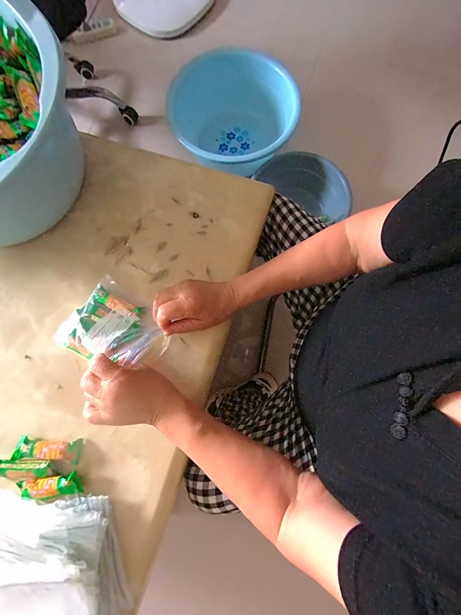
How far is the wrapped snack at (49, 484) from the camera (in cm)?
35.2
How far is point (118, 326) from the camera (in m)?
0.35
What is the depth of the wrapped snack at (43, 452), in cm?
36.1
